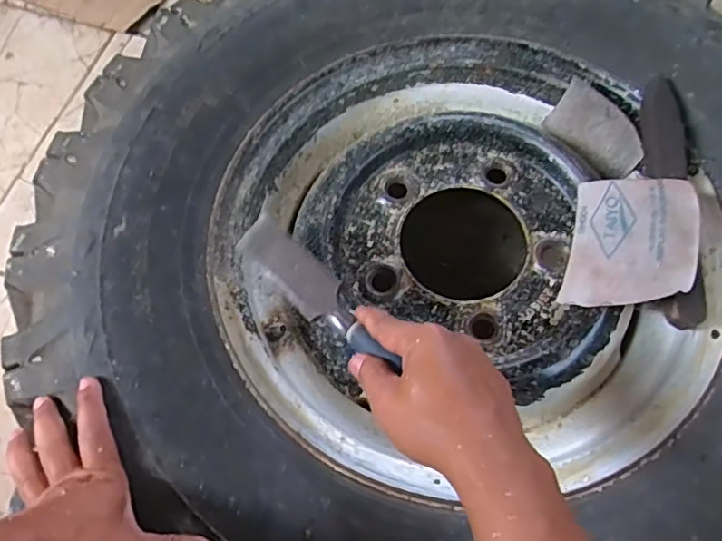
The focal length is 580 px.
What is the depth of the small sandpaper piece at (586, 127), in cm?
57.4
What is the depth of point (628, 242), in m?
0.471
